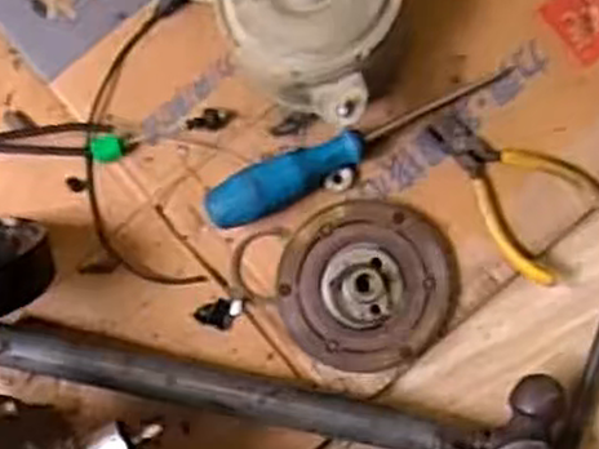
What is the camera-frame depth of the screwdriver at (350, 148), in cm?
55.0
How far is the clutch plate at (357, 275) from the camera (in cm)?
56.1
